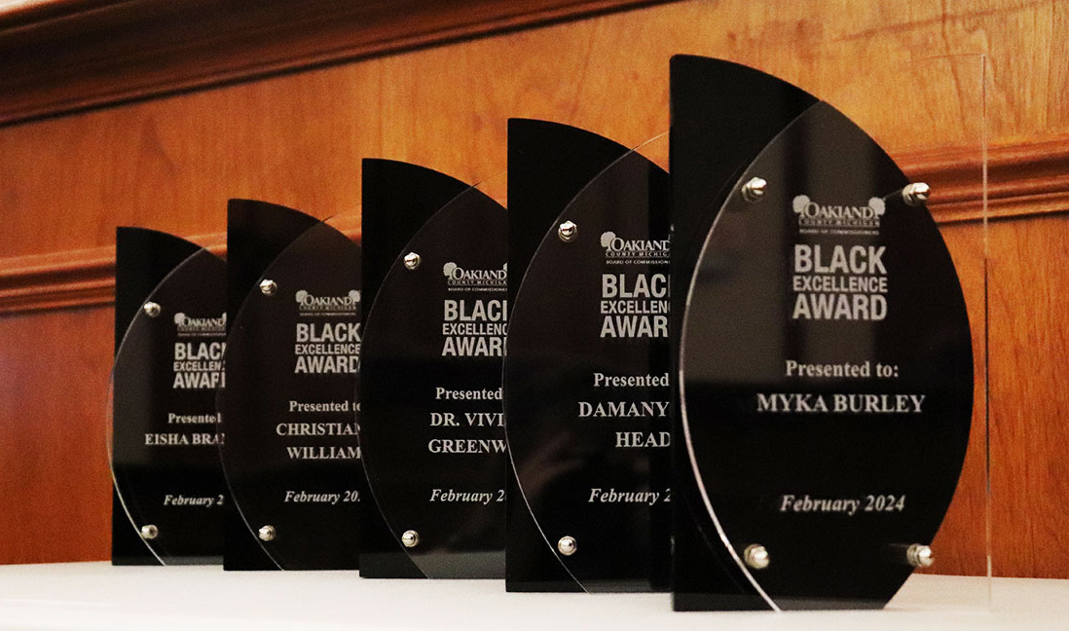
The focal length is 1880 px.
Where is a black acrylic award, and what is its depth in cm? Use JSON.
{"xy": [804, 352], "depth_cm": 73.8}
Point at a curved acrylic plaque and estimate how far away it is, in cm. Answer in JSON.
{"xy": [700, 192], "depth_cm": 74.6}
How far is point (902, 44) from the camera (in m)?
0.776
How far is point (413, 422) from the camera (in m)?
0.937
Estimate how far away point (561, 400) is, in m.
0.838
